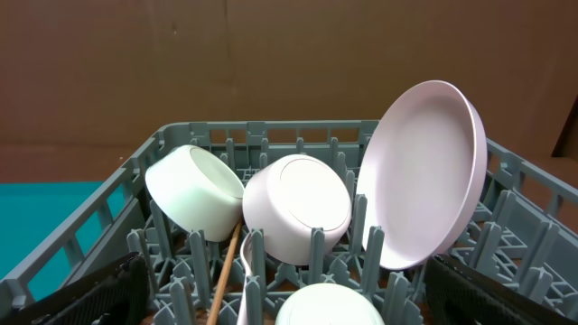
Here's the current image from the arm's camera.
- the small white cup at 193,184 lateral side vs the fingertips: left
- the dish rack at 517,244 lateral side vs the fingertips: right
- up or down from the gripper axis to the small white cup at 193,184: down
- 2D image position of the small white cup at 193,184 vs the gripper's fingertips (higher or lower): higher
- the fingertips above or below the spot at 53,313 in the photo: above
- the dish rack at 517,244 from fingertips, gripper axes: 27.0 cm to the right; 16.0 cm down; 20.1 cm forward
